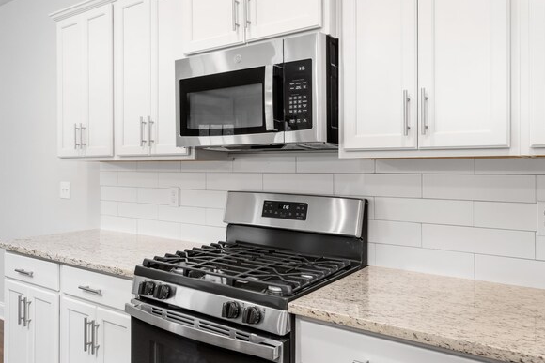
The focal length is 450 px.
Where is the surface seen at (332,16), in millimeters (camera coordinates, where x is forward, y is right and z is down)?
(1715, 225, -624)

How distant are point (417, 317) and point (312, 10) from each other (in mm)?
1143

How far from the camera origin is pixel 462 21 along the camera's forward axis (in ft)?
4.84

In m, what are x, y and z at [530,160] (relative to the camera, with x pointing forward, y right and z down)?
(1.62, 0.91, -0.07)

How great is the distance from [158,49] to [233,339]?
5.00 ft

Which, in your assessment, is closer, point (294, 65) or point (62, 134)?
point (294, 65)

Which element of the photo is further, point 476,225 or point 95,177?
point 95,177

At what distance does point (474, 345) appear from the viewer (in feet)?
3.69

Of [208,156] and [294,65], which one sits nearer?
[294,65]

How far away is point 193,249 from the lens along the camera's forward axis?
6.96 feet

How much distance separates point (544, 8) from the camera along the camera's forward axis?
1.34 m

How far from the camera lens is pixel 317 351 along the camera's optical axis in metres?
1.41

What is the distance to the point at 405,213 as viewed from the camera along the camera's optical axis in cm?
189

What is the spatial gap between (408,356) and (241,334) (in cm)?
52

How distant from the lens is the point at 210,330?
1.56 m

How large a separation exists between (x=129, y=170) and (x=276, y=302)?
5.90 feet

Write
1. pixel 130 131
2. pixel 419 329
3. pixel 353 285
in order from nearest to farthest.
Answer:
1. pixel 419 329
2. pixel 353 285
3. pixel 130 131

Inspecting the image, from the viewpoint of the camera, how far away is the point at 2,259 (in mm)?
3802

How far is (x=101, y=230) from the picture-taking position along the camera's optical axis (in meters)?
3.01

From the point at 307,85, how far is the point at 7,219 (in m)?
3.24

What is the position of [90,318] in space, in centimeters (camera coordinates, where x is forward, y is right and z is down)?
(212, -85, 64)

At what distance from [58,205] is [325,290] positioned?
2547mm

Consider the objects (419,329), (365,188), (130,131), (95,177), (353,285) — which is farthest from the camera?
(95,177)
